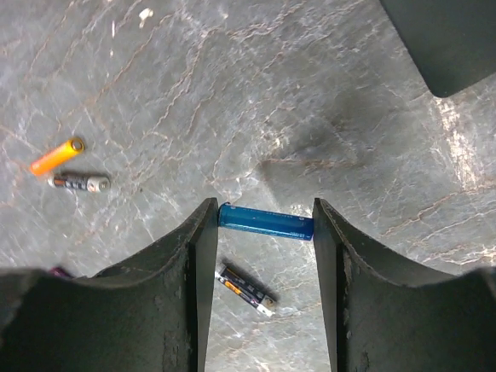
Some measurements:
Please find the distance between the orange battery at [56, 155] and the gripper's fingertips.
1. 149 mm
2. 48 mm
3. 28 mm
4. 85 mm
1.
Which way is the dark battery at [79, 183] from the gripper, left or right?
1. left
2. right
1.
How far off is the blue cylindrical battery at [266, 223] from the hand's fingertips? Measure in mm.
6 mm
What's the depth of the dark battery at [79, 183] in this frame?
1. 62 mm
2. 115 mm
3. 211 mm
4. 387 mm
3.
